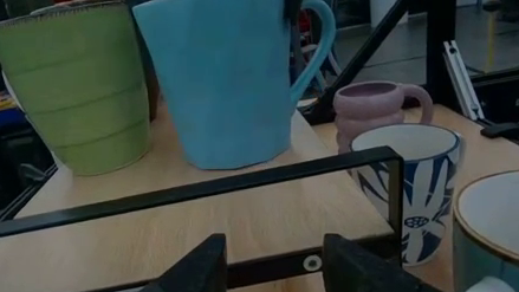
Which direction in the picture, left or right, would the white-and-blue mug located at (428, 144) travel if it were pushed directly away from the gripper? Right.
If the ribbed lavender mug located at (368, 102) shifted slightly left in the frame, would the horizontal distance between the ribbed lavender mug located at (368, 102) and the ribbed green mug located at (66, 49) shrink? Yes.
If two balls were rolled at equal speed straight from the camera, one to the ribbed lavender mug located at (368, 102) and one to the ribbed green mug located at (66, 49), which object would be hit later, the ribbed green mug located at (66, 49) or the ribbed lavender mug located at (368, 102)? The ribbed lavender mug.
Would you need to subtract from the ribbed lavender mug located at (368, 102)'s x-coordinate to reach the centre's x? Yes.
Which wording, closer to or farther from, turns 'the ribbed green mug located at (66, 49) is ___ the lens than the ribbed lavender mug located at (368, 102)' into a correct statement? Closer to.
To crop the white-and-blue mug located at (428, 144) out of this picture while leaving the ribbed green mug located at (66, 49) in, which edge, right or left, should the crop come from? Right.
